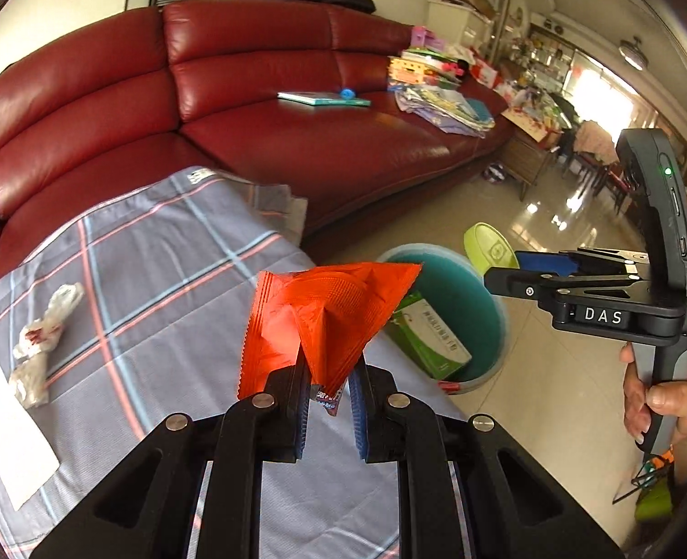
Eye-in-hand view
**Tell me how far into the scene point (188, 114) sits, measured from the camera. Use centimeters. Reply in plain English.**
The camera sees point (188, 114) at a depth of 69.2 cm.

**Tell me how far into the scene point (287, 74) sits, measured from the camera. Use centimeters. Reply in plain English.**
The camera sees point (287, 74) at a depth of 84.5 cm.

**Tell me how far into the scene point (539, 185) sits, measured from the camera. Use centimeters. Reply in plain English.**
The camera sees point (539, 185) at a depth of 199.0 cm.

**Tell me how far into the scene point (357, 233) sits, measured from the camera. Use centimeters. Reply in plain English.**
The camera sees point (357, 233) at a depth of 79.4 cm.

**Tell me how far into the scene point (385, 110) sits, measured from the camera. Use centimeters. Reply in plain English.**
The camera sees point (385, 110) at a depth of 93.6 cm.

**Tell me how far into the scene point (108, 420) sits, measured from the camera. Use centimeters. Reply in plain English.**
The camera sees point (108, 420) at a depth of 15.7 cm.

